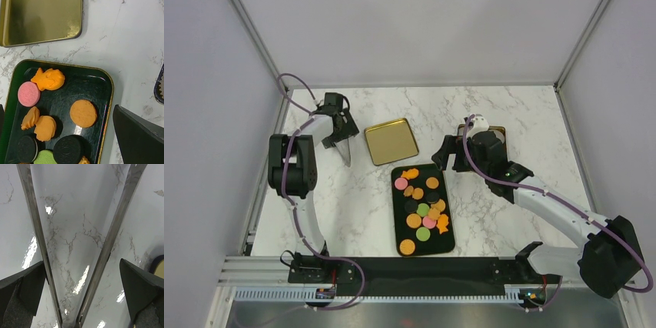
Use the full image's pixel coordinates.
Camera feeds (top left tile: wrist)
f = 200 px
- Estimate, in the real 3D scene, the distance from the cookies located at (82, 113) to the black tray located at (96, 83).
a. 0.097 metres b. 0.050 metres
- b.
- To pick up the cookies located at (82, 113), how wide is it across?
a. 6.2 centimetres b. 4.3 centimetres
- b.
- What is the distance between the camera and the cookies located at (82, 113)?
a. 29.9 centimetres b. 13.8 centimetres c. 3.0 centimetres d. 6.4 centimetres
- a.
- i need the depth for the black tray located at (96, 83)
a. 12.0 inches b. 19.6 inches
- a.
